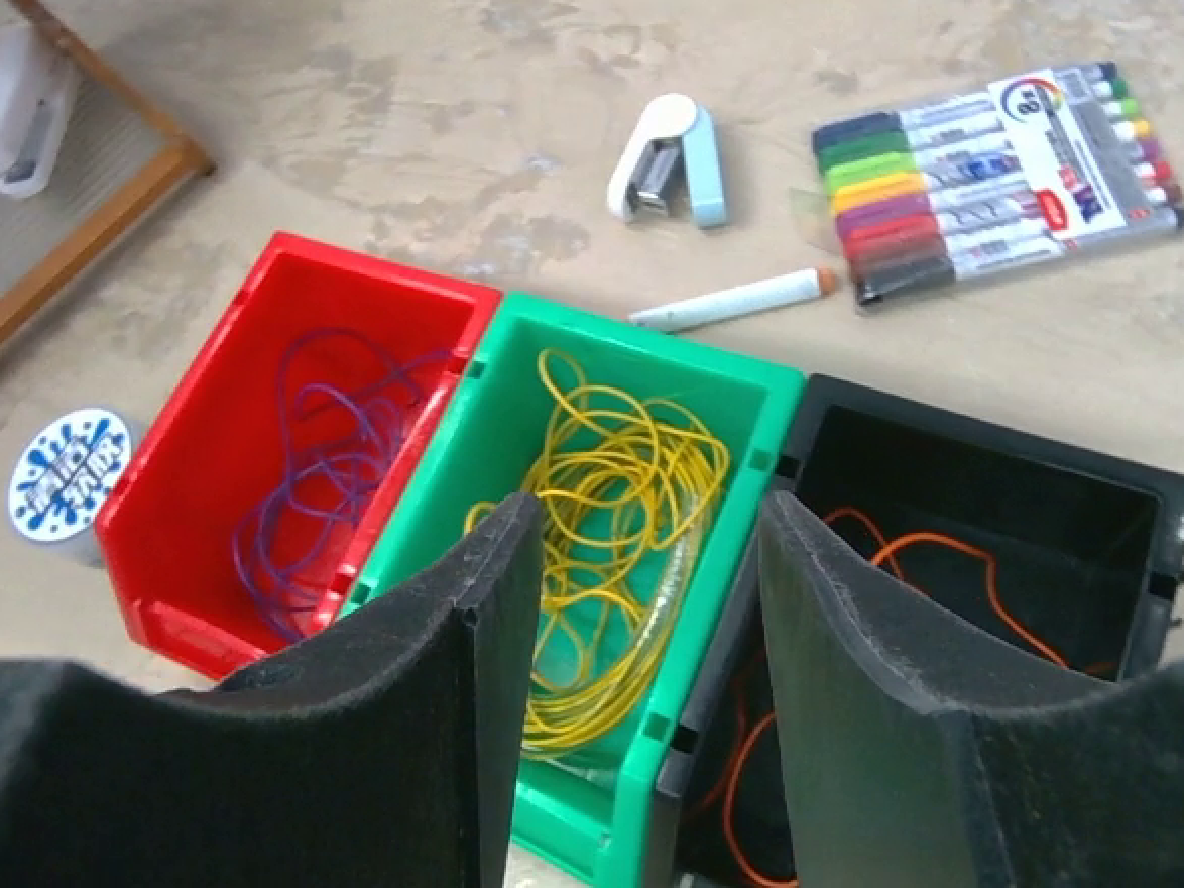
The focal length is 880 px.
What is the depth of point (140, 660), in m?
0.398
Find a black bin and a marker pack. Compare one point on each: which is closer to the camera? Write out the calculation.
Black bin: pixel (1078, 515), depth: about 28.7 cm
Marker pack: pixel (995, 180), depth: about 38.5 cm
Compare the depths: 28.7 < 38.5
Closer: black bin
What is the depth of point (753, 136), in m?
0.440
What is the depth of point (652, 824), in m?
0.259
